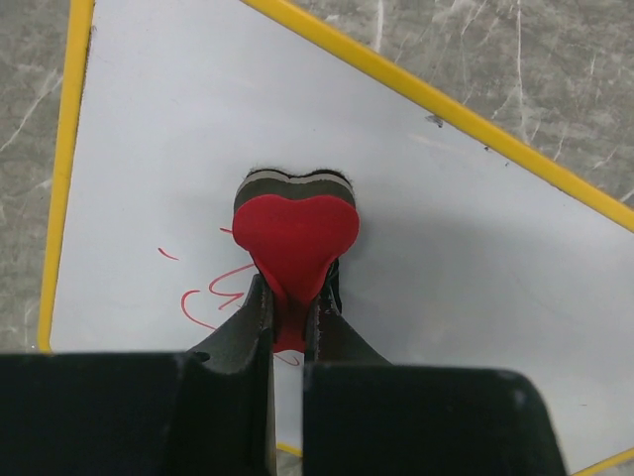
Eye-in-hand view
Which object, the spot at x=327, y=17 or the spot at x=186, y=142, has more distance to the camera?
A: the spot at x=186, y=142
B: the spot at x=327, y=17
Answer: B
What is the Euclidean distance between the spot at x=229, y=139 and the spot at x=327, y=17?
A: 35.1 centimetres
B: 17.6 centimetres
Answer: B
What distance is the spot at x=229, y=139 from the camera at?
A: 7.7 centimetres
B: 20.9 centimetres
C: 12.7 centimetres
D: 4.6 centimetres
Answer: C
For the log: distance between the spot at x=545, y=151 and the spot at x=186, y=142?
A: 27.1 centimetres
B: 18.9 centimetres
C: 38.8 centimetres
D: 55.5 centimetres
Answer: A
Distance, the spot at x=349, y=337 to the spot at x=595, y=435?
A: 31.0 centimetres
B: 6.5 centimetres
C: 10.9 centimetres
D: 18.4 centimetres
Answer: D
